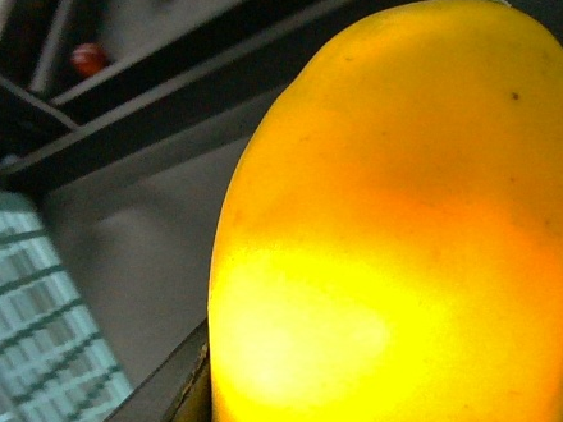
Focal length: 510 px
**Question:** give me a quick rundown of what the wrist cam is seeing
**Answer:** A yellow-orange fruit that looks like a mango fills most of the right side, very close to the camera and brightly lit on its lower part. Behind it is a blurry dark grey surface with black edges or bars, and a small red object sits near the top left. A pale green basket-like grid is at the lower left.

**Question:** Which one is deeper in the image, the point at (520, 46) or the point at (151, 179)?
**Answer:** The point at (151, 179)

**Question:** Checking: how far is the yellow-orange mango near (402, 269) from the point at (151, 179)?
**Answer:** Around 71.3 cm

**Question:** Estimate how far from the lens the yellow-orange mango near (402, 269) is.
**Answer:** Around 6.5 cm

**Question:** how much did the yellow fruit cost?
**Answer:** Can't tell its price from the photo.

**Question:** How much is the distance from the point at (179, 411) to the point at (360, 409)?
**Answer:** Around 2.4 cm

